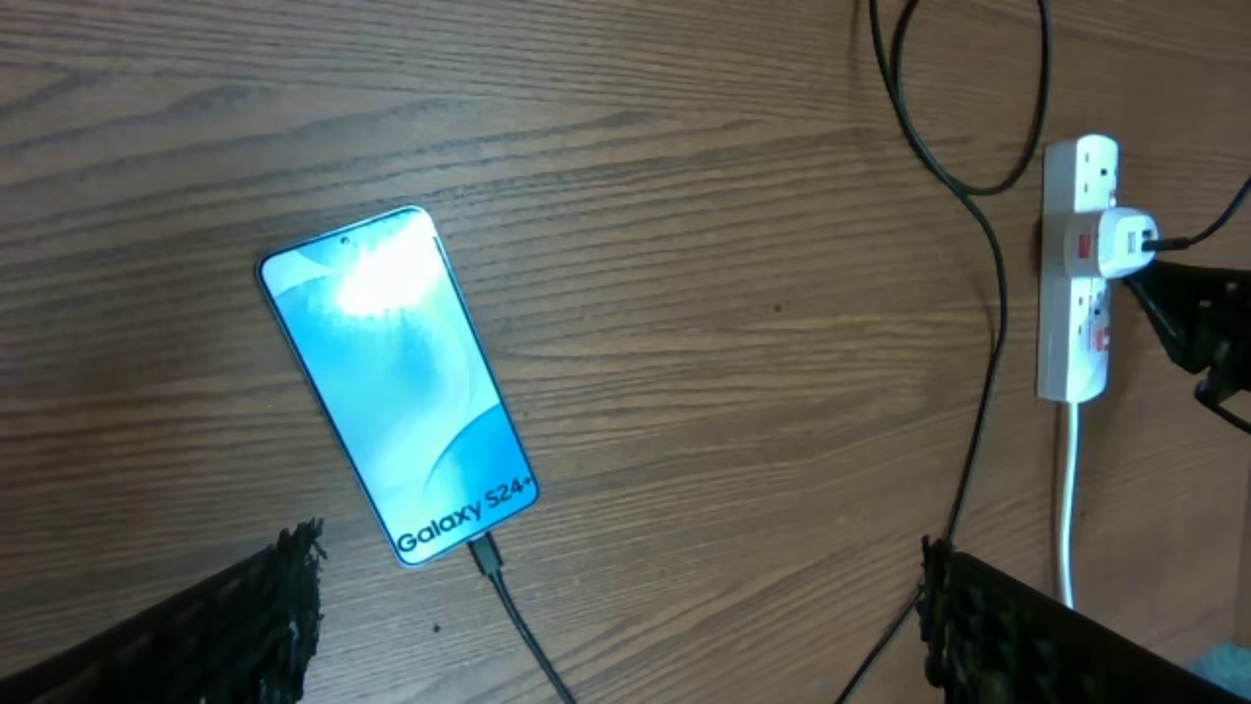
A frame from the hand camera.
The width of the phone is 0.07m.
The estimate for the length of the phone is 0.16m.
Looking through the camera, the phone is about 0.28m away.
